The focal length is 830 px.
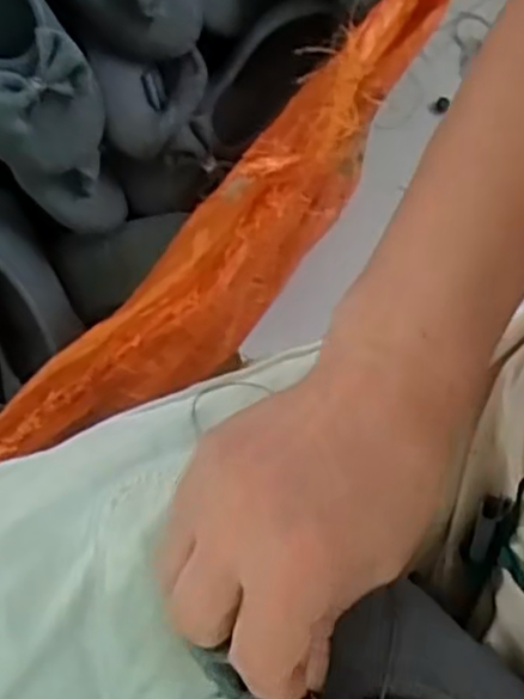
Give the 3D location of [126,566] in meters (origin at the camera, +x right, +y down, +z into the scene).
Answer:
(-0.059, 0.094, 0.355)

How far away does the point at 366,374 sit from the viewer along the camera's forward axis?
287 mm

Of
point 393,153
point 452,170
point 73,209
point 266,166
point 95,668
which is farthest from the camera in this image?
point 393,153

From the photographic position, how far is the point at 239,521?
10.49 inches

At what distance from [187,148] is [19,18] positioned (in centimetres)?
15.3

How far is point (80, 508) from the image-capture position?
1.206ft

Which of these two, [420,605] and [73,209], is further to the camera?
[73,209]

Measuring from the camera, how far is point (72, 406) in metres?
0.556

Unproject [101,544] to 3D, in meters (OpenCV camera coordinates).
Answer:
(-0.071, 0.086, 0.362)

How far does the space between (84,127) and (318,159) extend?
17.4 cm

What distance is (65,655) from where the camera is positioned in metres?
0.351

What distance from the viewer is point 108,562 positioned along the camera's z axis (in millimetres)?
358

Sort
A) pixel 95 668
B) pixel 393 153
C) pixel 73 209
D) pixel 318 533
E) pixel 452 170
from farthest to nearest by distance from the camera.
pixel 393 153 → pixel 73 209 → pixel 95 668 → pixel 452 170 → pixel 318 533

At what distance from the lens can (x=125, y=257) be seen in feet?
2.186

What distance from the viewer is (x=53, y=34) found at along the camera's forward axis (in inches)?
22.14

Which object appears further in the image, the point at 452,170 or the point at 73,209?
the point at 73,209

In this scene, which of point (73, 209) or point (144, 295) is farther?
point (73, 209)

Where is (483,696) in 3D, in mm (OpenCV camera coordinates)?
(81, 127, 304)

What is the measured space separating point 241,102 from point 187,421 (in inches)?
17.07

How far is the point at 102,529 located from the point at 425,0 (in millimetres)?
477

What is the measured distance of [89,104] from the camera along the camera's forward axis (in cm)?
59.0

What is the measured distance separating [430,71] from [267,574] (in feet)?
2.792

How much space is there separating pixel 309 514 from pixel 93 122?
420 mm
